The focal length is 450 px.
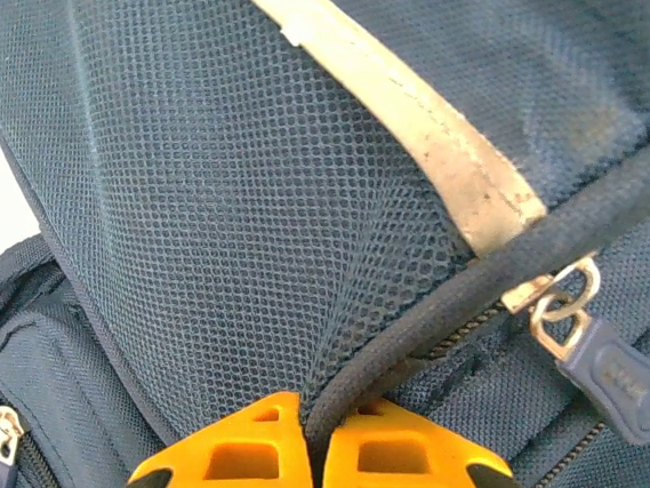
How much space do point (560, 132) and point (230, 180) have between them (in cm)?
6.2

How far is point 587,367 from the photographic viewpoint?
8.5cm

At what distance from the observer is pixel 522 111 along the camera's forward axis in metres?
0.067

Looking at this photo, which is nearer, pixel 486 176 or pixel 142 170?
pixel 486 176

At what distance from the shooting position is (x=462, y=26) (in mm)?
73

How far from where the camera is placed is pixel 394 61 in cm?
7.4

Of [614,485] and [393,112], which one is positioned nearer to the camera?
[393,112]

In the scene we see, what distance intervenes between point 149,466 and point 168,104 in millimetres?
75

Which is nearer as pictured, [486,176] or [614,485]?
[486,176]

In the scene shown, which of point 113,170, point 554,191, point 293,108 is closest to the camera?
point 554,191

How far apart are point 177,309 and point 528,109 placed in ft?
0.266

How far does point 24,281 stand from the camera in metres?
0.142

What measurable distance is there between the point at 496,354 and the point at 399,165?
0.045m

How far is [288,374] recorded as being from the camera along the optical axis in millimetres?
93

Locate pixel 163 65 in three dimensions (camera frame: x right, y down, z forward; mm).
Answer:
(-36, -40, 99)

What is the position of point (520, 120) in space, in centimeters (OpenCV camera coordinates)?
(2.9, -1.8, 6.7)

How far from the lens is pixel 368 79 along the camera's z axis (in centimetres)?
7.5

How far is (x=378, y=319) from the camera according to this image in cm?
7.1

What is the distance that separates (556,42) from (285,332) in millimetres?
70

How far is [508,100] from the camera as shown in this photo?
0.068m

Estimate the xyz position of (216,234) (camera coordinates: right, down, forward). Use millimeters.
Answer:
(-24, -2, 98)

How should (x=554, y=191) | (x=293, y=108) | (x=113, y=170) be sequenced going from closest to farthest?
(x=554, y=191), (x=293, y=108), (x=113, y=170)

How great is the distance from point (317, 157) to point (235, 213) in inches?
0.92
